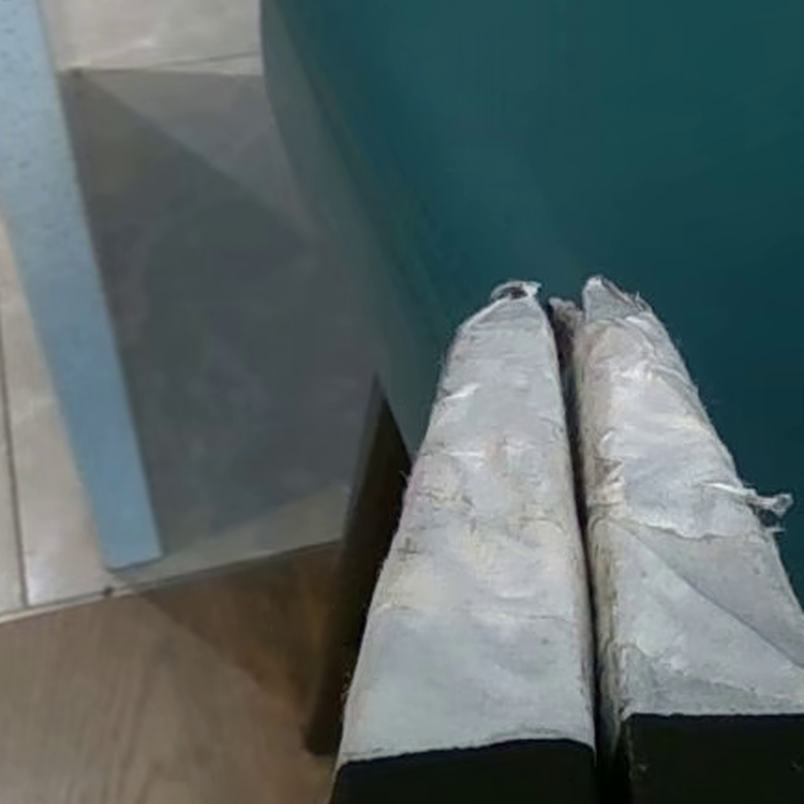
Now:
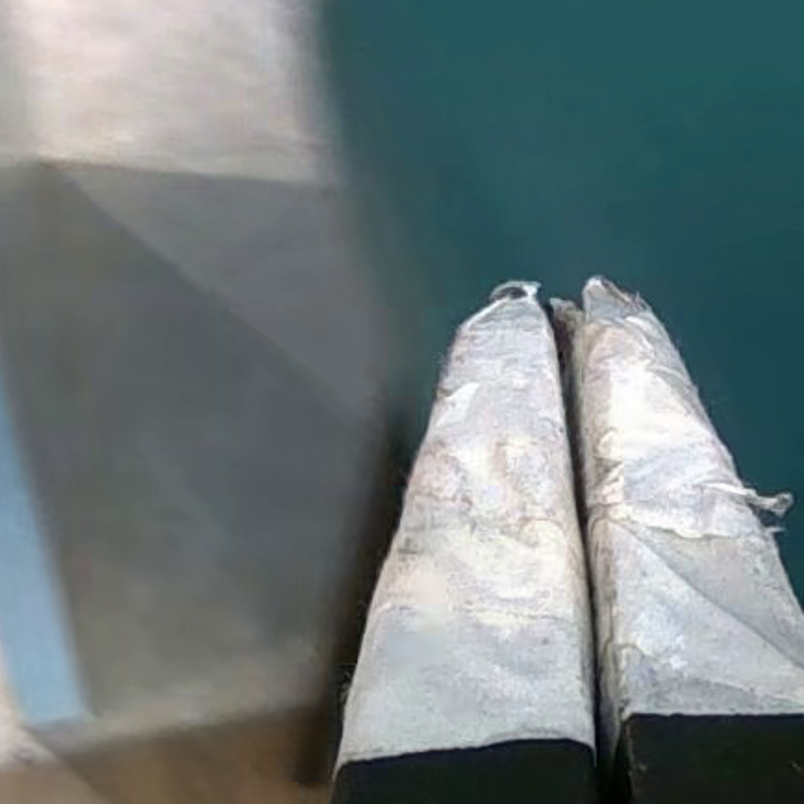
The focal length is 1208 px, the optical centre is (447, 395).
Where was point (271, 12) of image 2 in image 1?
out of view
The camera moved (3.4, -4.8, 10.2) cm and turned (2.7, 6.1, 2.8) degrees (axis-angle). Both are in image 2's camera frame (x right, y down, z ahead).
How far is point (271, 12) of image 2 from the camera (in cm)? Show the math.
Match in image 1: out of view, so can't triangulate
Depth by eye ≈ 143.6 cm
